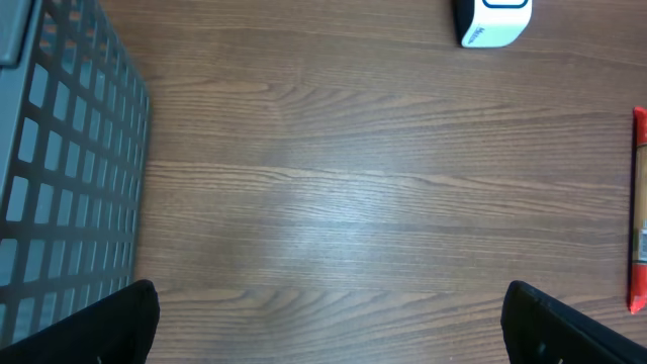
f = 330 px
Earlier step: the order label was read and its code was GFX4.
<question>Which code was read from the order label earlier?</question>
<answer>GFX4</answer>
<question>From this vantage point, how far off is the surface at (322,193)? Use inches. Format: JSON</question>
<answer>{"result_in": 17.6}</answer>
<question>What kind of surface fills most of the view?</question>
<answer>It is a brown surface with a wood-grain pattern.</answer>
<question>Please determine whether the spot at pixel (493,20) is closer to the camera than the basket at pixel (61,182). Format: JSON</question>
<answer>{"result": false}</answer>
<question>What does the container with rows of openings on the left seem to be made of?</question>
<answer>It seems to be made of grey plastic.</answer>
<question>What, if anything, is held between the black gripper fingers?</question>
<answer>Nothing</answer>
<question>Depth to the surface at (167,223), please. Use inches. Format: JSON</question>
<answer>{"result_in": 16.5}</answer>
<question>Is the camera more than 10 inches away from the surface at (156,69)? Format: JSON</question>
<answer>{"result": true}</answer>
